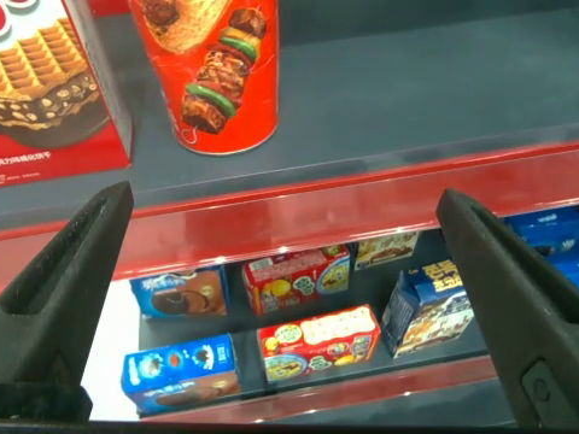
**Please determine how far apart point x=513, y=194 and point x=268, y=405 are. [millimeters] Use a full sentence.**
Point x=513, y=194 and point x=268, y=405 are 380 millimeters apart.

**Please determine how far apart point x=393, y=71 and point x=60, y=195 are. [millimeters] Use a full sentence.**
Point x=393, y=71 and point x=60, y=195 are 229 millimeters apart.

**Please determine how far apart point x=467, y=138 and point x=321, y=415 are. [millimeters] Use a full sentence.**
Point x=467, y=138 and point x=321, y=415 are 404 millimeters apart.

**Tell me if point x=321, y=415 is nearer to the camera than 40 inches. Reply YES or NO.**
YES

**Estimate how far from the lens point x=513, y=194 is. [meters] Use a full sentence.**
In this image, the depth of point x=513, y=194 is roughly 0.243 meters.

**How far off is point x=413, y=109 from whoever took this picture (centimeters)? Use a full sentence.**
The distance from the camera to point x=413, y=109 is 25.3 centimeters.

